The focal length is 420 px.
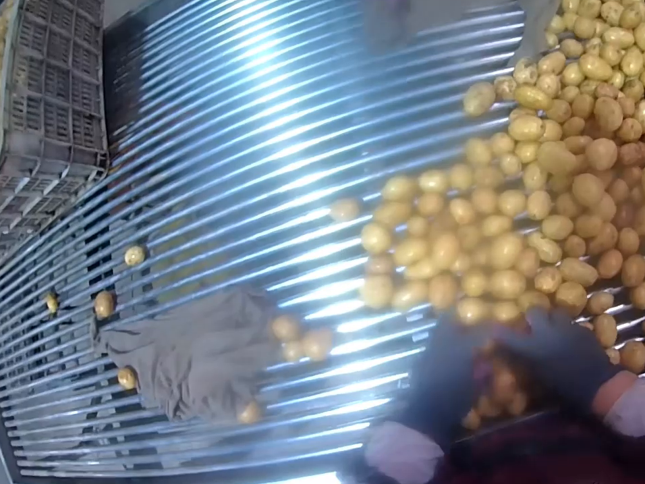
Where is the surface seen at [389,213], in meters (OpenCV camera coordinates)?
(0.090, -0.038, 0.553)

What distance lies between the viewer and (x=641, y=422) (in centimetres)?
28.0

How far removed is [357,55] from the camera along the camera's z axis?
2.090 feet

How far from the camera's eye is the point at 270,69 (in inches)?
27.06

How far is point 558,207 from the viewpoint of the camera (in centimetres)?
47.8

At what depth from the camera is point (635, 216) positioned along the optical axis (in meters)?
0.434

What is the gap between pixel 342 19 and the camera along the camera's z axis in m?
0.654

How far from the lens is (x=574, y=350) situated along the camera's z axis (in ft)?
1.189

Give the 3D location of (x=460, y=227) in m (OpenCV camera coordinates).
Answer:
(0.175, -0.019, 0.510)

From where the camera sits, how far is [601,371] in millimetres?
338

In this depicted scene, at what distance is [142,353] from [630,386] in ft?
2.436

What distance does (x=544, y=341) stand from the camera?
39.4 centimetres

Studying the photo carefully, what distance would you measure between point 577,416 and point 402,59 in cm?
56.4

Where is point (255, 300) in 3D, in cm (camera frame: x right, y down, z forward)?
(-10.2, 8.3, 60.9)
